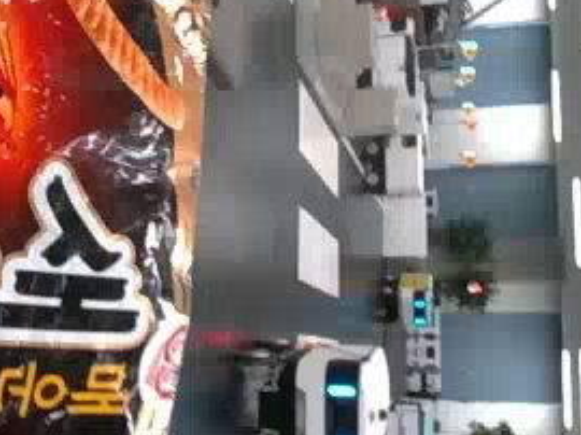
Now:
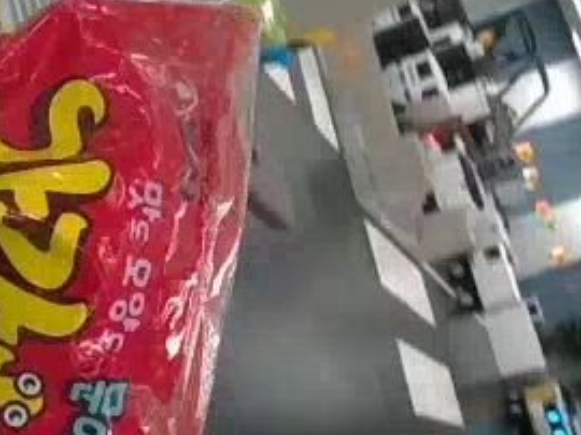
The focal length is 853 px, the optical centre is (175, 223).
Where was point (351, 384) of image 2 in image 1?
[247, 240]
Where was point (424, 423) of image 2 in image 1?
[304, 288]
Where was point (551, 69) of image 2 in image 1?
out of view
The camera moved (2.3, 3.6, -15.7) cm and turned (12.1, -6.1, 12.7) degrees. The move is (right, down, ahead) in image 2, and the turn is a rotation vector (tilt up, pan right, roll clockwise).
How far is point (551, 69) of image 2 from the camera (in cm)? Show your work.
Match in image 1: out of view, so can't triangulate
Estimated depth ≈ 797.6 cm
